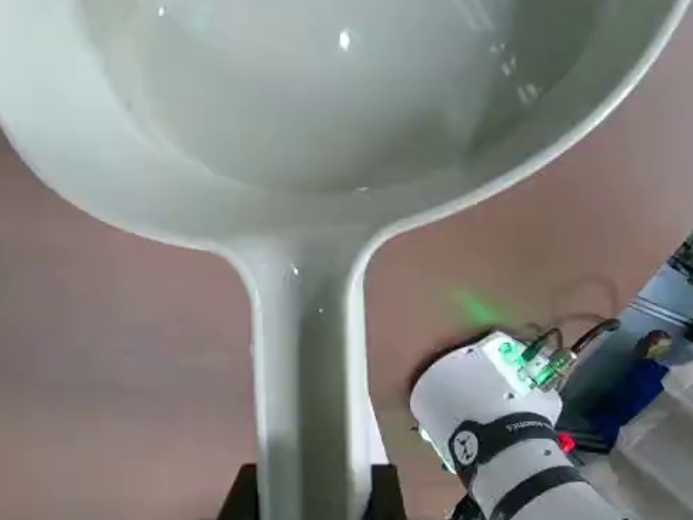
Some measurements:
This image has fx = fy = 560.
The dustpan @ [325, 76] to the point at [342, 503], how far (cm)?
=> Looks like 14.2 cm.
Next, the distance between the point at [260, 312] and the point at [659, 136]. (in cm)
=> Looks like 60.8 cm.
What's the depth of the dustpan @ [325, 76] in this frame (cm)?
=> About 19.9 cm.
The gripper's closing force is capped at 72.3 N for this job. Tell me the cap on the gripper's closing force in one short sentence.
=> The gripper's closing force is capped at 72.3 N.
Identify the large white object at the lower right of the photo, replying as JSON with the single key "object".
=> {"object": "robot arm"}
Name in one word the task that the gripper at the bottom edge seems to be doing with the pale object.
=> Holding
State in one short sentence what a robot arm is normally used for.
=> It is normally used for moving and handling objects automatically.
